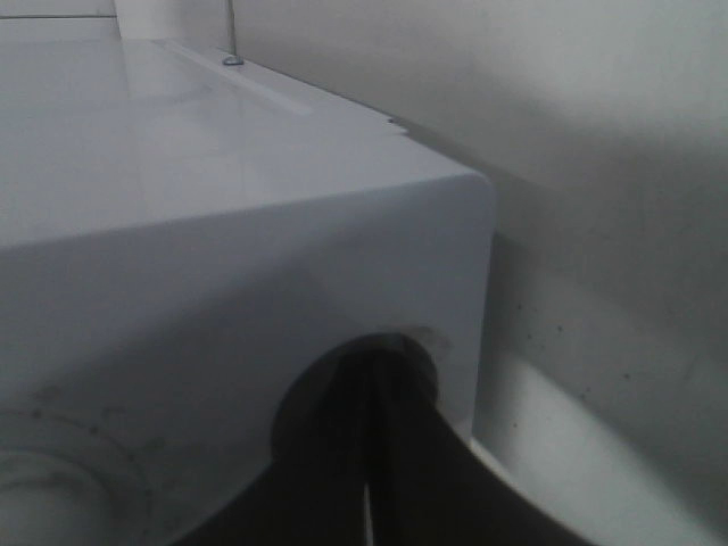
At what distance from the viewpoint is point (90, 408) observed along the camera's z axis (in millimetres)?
82

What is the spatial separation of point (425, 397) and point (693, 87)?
6.5cm

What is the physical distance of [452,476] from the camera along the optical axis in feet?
0.243

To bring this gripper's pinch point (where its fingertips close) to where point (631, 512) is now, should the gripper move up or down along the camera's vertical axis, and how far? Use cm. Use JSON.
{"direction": "down", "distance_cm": 2.0}

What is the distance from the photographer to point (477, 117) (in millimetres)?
136

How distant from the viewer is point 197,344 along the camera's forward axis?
0.087 metres

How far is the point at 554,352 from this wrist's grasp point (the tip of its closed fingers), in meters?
0.043

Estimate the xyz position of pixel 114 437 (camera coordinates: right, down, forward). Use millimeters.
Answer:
(-37, 28, 85)

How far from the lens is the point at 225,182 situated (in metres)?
0.094

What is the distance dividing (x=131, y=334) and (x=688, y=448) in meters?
0.092

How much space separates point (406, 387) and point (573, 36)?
0.234 feet

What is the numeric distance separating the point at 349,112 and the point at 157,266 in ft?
0.266

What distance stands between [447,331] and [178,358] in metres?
0.050

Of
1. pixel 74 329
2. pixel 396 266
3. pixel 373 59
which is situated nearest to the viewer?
pixel 74 329

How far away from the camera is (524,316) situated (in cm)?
13.1

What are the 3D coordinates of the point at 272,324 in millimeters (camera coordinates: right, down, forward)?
(-15, 12, 92)

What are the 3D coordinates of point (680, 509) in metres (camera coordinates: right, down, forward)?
(0.056, 0.045, 0.101)

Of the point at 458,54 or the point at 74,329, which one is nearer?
the point at 74,329

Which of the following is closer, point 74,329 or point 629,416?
point 74,329

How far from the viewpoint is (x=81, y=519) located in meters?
0.085

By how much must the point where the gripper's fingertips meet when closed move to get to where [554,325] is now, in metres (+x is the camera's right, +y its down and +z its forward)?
(0.041, -0.015, 0.003)

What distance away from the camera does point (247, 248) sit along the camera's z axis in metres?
0.086

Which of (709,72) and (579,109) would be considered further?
(579,109)

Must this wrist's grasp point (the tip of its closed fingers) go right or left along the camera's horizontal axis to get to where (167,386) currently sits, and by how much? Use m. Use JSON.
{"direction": "left", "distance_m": 0.030}

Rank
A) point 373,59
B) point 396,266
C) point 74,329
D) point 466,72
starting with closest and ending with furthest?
point 74,329
point 396,266
point 466,72
point 373,59

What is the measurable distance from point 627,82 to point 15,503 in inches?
4.50

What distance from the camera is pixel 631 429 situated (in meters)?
0.108
